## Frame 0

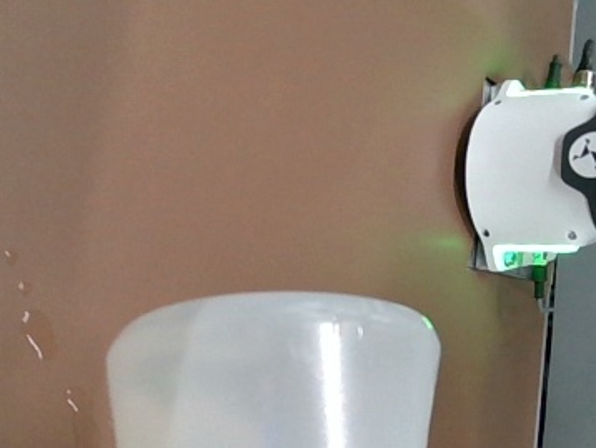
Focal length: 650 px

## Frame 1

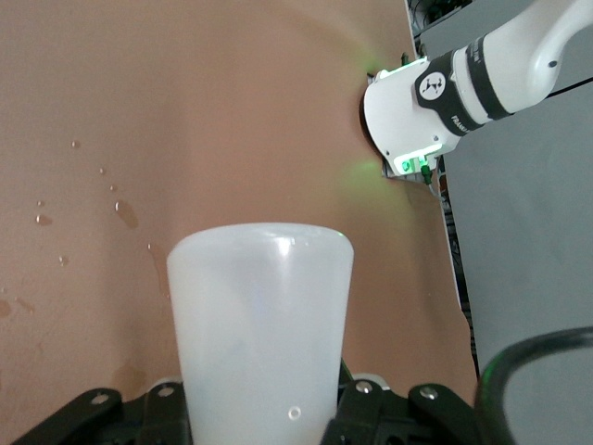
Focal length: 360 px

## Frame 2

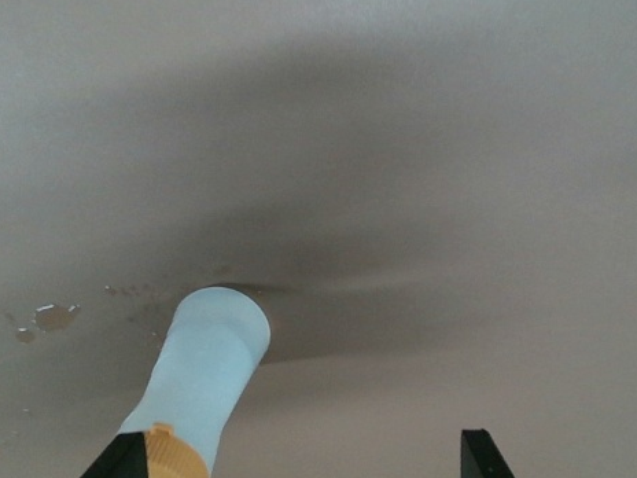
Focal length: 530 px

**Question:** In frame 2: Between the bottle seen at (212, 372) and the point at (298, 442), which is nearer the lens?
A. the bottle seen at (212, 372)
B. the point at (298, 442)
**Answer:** A

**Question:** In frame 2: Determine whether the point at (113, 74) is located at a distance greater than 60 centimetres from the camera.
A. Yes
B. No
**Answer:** B

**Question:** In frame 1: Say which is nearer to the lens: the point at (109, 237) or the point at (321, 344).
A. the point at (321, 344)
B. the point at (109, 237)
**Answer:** A

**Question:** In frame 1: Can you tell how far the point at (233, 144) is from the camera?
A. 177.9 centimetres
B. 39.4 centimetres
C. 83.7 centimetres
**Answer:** B

